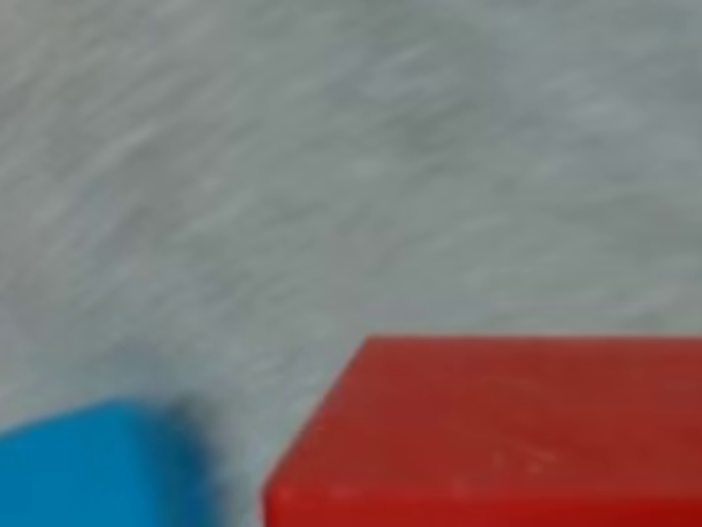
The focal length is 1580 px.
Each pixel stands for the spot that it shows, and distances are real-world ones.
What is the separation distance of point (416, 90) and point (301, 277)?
50 mm

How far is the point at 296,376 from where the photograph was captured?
1.142ft

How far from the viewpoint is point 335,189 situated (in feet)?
1.172

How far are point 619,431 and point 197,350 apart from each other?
0.815ft

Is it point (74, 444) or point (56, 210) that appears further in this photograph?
point (56, 210)

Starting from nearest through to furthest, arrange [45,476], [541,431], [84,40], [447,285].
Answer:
1. [541,431]
2. [45,476]
3. [447,285]
4. [84,40]

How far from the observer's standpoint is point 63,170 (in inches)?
14.76

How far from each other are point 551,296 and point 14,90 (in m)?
0.137

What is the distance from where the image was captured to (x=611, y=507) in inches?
3.91

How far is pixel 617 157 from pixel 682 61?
2.6 cm

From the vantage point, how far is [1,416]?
1.194 feet

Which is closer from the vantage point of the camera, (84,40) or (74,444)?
(74,444)

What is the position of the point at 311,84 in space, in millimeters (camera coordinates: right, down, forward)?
(-9, -41, 365)

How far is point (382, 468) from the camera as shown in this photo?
0.347 feet

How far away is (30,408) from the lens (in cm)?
36.3

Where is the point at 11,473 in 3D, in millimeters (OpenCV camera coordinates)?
(-66, 41, 320)

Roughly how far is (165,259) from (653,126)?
0.113 meters

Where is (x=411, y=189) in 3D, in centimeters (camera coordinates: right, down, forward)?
(1.3, -1.7, 35.3)

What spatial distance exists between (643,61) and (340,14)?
0.070m

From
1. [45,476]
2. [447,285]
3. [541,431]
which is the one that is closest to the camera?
[541,431]

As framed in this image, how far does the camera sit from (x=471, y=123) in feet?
1.161

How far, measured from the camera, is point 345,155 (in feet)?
1.177
